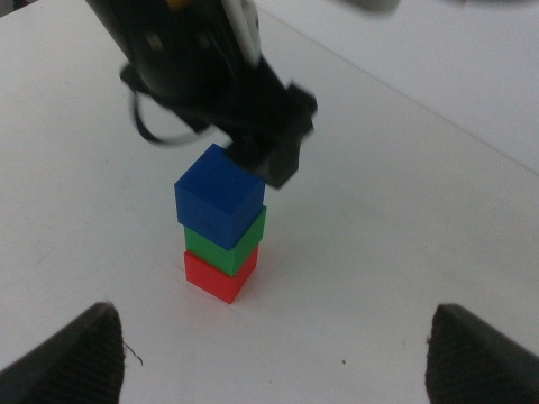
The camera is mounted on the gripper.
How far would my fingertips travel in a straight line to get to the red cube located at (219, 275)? 326 mm.
